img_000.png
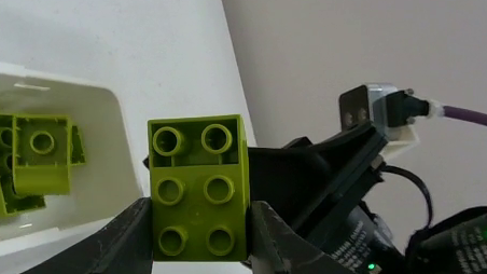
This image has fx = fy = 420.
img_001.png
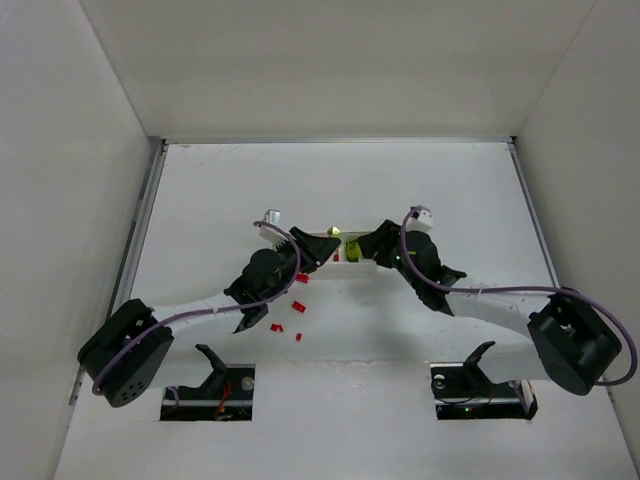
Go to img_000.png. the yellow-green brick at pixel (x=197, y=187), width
My estimate is 3.3 cm.
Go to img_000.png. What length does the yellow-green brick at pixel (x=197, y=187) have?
around 4.8 cm
